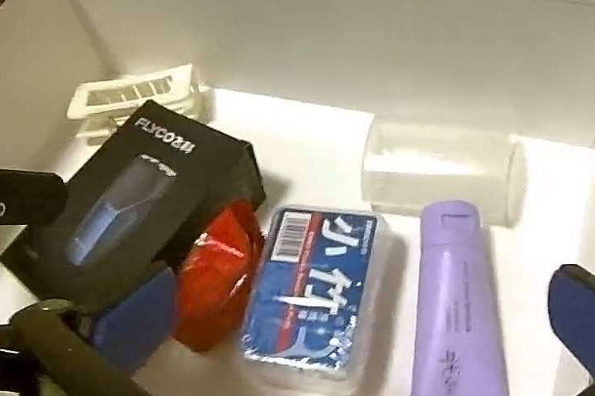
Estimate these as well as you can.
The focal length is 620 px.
**Question:** To close the gap between the red packet seen at (x=219, y=279) and the purple tube by moving only the purple tube, which way should the arm slide it in the image, right or left?
[1] left
[2] right
**Answer:** 1

**Question:** Viewed from the camera, which direction does the red packet seen at (x=219, y=279) move if it trades places with the purple tube: right or left?
[1] right
[2] left
**Answer:** 1

